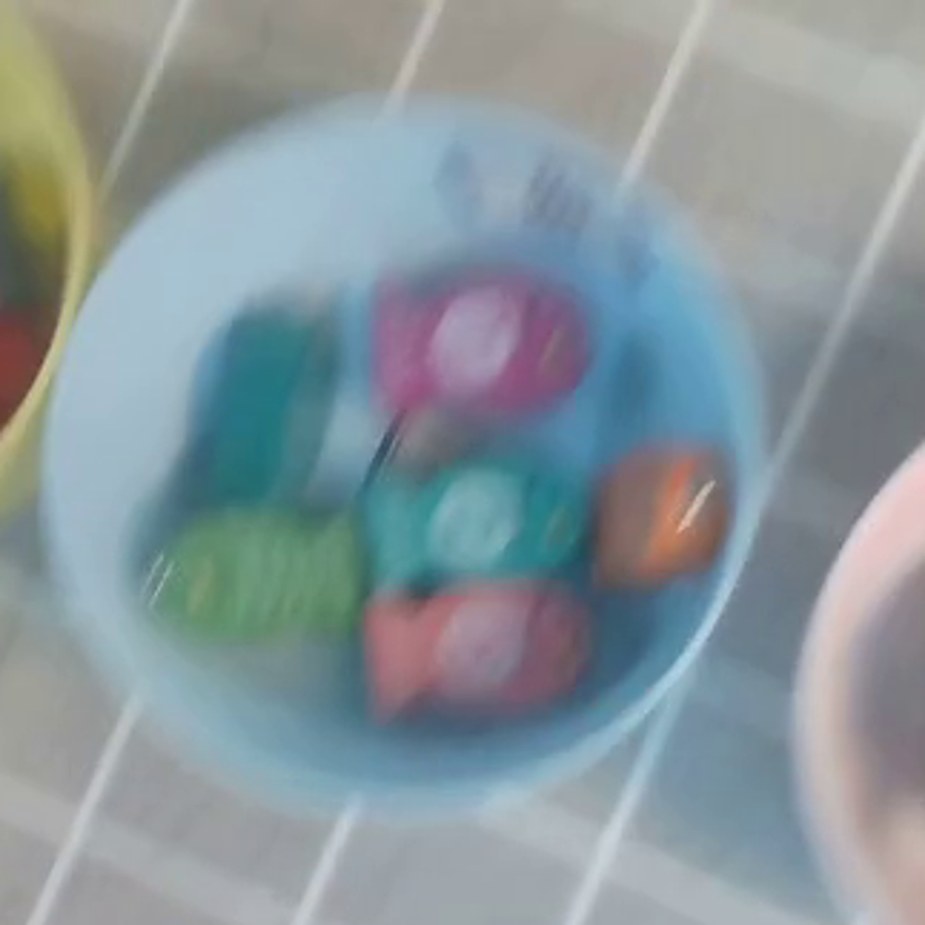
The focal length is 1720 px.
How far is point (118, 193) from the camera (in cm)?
34.5
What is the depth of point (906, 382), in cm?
31.9
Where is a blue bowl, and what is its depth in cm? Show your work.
Position in the image: (138, 430)
Edge pixels: (44, 455), (763, 455)
Size in pixels = 763 - 44 = 719 px
Physical size ~ 12.0 cm
Distance from the camera = focal length * physical size / size in pixels = 1720 * 12.0 / 719 = 28.7 cm
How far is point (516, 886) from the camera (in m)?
0.324
